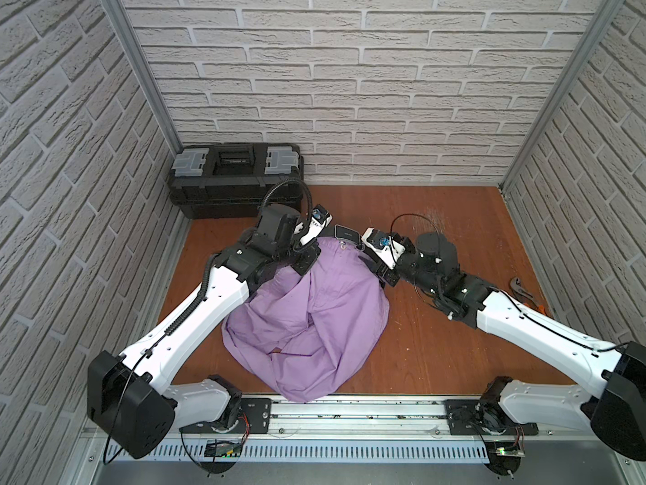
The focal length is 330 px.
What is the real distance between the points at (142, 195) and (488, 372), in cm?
105.3
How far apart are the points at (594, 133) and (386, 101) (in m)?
0.555
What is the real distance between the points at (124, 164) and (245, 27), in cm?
47.7
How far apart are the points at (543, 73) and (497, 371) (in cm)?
83.3
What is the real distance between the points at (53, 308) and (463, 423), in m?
0.899
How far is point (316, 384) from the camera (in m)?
0.772
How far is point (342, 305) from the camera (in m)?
0.842
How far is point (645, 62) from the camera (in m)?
0.709
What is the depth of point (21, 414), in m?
0.589
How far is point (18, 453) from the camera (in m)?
0.584
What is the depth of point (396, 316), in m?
0.914
